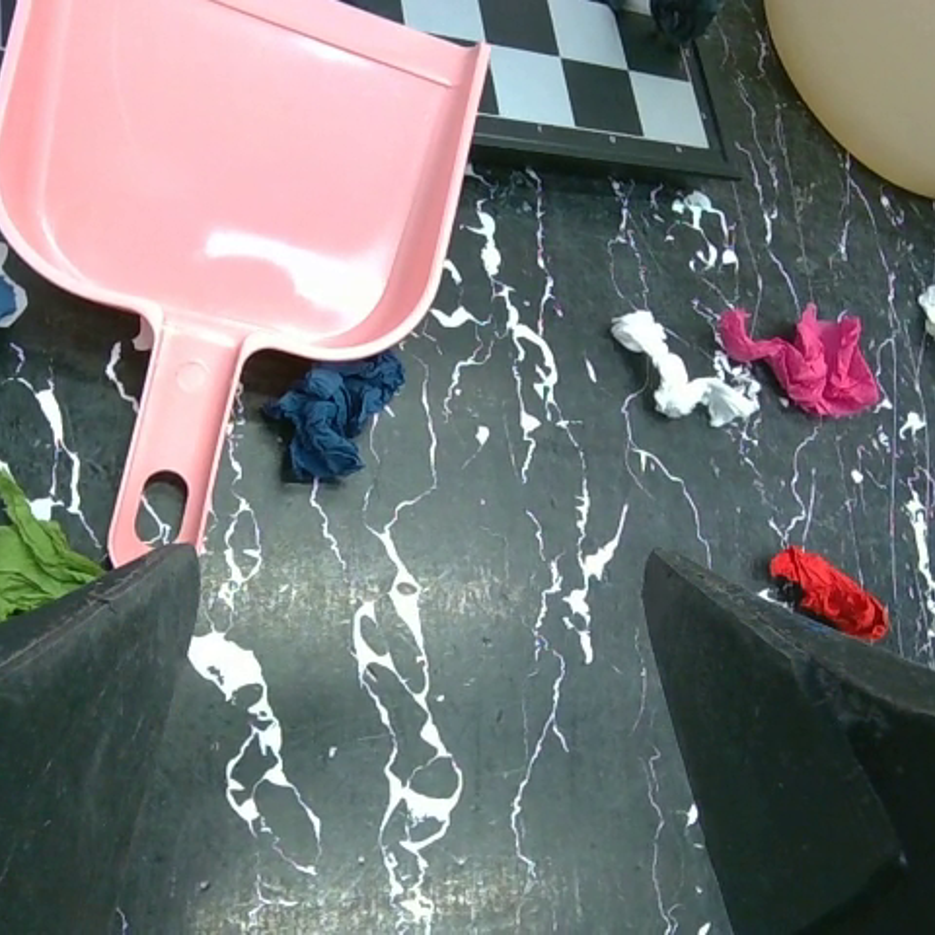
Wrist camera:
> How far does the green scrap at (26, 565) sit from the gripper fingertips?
13.1 centimeters.
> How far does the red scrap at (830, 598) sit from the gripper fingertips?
23.1 centimeters.
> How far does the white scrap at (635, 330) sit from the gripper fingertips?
19.9 centimeters.
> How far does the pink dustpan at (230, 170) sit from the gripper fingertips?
16.4 centimeters.
